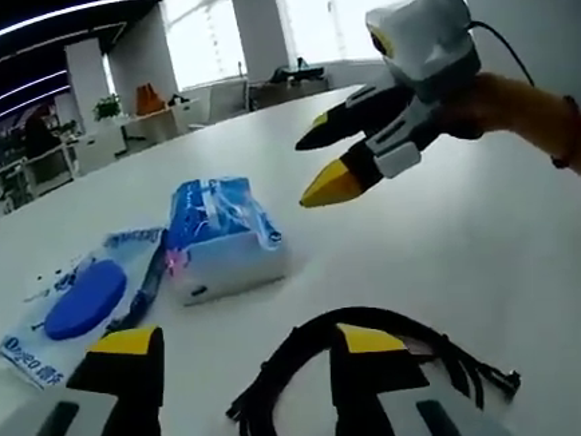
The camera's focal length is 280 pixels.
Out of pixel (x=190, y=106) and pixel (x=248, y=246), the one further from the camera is pixel (x=190, y=106).
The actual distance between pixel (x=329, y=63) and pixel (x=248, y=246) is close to 94.6in.
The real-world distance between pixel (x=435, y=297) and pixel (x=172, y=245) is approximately 8.6in.
